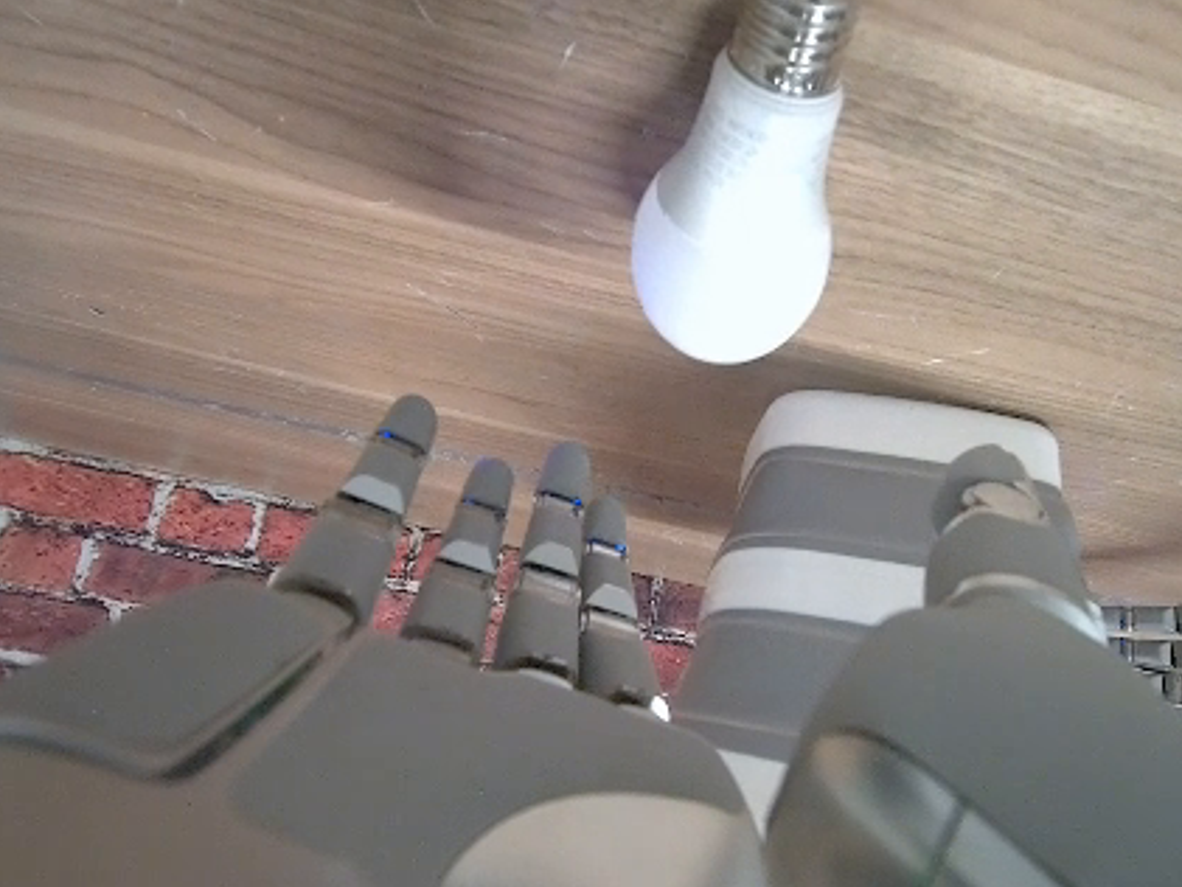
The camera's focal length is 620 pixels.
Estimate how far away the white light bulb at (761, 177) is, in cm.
16.1
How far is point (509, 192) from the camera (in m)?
0.23
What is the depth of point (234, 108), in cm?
21.3
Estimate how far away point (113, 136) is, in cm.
23.5
